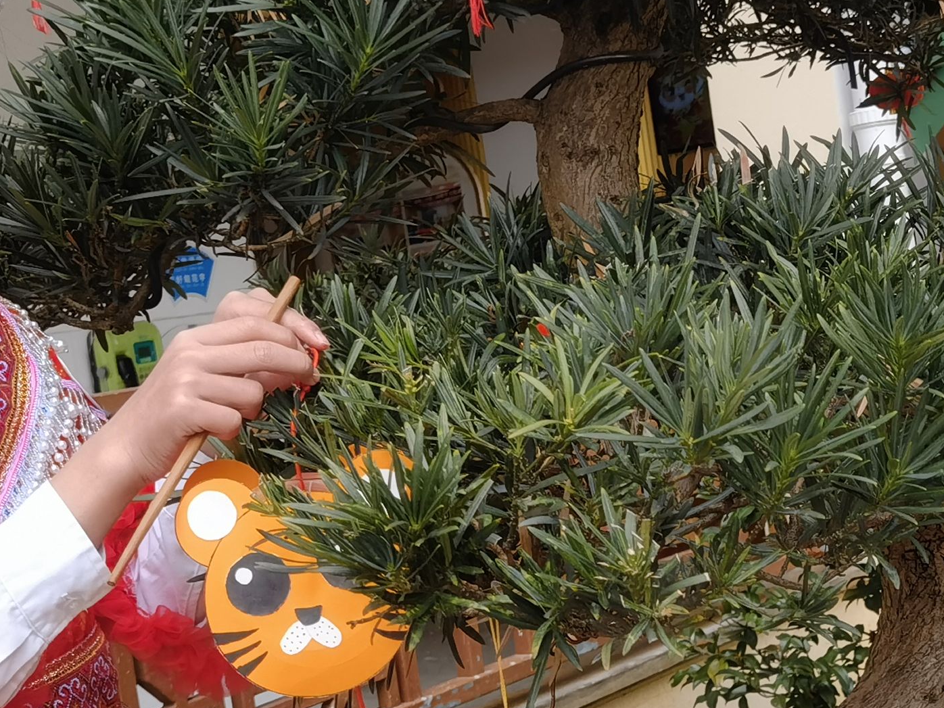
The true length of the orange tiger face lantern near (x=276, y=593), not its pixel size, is 0.13 meters.
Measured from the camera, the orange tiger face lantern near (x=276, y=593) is 1.21 meters away.
